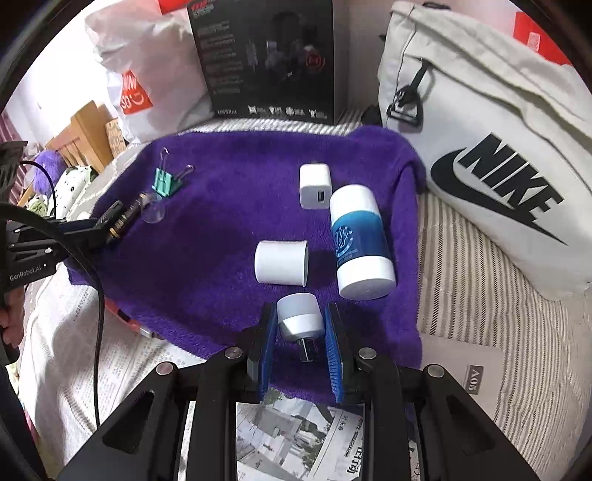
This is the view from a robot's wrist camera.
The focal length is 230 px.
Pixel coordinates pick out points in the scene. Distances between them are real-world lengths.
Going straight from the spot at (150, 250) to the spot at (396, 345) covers 21.6 cm.
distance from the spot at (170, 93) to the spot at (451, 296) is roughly 44.2 cm
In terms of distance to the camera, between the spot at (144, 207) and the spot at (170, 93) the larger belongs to the spot at (170, 93).
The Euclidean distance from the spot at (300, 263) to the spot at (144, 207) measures 19.2 cm.
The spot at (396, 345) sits 10.2 cm from the camera.
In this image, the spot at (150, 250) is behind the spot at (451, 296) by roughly 3.8 cm.
